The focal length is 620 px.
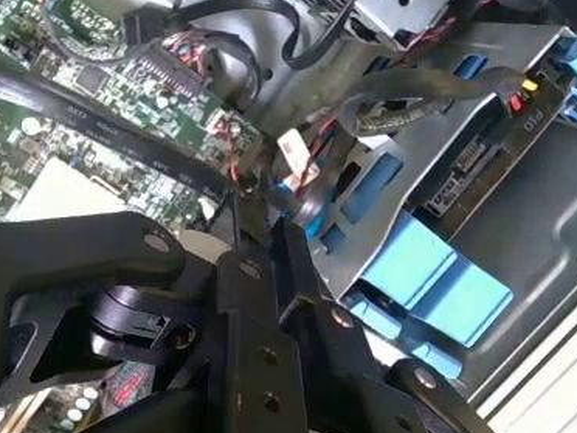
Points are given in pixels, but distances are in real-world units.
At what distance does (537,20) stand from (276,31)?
5.33 inches

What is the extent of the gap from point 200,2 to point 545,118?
162 mm

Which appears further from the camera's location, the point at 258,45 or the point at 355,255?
the point at 258,45

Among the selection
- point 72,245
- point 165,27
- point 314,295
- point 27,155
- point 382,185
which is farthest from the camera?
point 27,155

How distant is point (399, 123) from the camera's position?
211mm

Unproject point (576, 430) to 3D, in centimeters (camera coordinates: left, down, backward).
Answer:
(-21.7, 16.2, -46.9)

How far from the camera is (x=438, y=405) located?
0.11 m

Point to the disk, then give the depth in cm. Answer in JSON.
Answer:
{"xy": [484, 169], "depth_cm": 21.2}

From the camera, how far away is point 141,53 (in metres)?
0.30

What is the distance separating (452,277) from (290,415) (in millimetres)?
153

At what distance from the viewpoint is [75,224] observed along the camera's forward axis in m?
0.10

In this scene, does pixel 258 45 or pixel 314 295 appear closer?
pixel 314 295

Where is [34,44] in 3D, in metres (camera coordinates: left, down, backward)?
(0.120, -0.082, -0.288)

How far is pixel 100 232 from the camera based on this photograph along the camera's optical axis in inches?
3.99

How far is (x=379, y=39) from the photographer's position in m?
0.26

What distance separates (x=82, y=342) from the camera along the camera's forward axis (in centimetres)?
9.9

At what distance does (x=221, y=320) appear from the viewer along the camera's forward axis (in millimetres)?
97

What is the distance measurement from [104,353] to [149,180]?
8.96 inches
